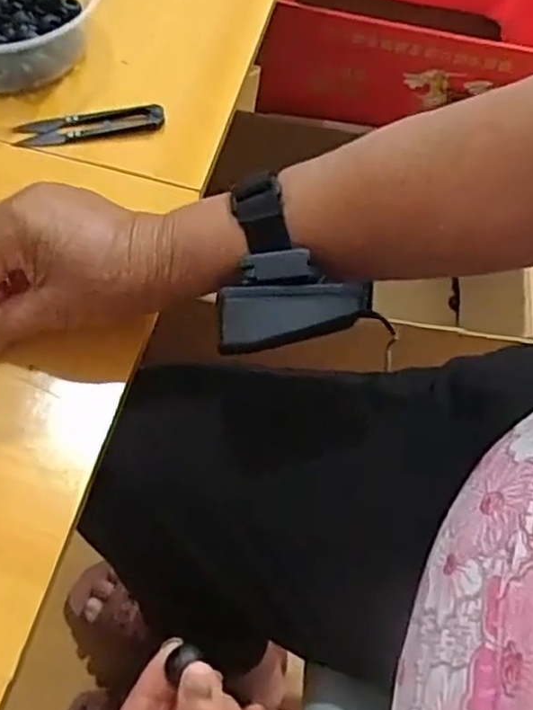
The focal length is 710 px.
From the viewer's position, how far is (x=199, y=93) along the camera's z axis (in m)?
0.754

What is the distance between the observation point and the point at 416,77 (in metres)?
0.841

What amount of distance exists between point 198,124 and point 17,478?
0.524m

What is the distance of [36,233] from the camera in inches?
13.15

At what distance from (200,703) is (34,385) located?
0.584ft

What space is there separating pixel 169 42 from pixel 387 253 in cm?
48.9

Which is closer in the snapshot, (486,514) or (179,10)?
(486,514)

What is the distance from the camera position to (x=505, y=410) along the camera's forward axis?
1.335ft

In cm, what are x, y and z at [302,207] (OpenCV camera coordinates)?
(1.7, -7.2, 33.9)

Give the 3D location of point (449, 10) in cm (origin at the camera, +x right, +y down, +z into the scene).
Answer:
(28.3, -53.6, 108.7)

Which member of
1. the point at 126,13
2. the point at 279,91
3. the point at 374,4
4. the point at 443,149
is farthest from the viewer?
the point at 374,4

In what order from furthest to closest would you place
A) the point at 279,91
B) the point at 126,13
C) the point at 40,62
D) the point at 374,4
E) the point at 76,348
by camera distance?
the point at 374,4 > the point at 279,91 > the point at 126,13 > the point at 40,62 > the point at 76,348

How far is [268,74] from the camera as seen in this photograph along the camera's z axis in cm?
85.3

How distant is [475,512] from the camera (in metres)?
0.336

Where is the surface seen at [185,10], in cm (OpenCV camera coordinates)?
(-8.3, -35.7, 70.2)

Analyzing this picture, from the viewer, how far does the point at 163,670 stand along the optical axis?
0.321m

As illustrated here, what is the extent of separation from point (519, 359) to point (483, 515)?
13.8 centimetres

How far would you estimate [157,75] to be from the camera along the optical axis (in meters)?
0.732

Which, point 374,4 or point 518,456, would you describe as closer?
point 518,456

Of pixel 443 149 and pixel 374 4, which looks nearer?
pixel 443 149

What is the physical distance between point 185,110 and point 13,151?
340mm

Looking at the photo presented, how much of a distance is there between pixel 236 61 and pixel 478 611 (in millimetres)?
625

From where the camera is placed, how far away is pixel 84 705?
2.442 ft
